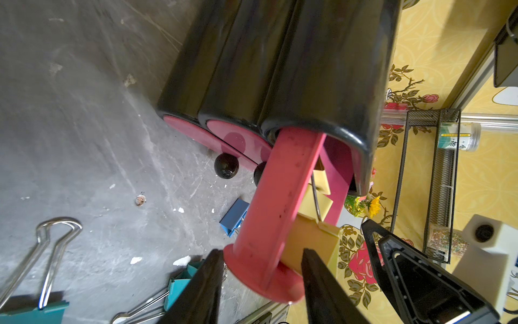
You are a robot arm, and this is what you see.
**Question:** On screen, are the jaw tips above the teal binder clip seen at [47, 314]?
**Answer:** yes

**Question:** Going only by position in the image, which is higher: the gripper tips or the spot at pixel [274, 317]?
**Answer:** the gripper tips

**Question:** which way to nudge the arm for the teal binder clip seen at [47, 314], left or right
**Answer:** left

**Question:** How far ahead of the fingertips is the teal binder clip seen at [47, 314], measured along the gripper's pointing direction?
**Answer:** 5 millimeters

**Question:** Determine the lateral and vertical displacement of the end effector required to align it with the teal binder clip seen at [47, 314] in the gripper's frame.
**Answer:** left 152 millimeters, down 64 millimeters

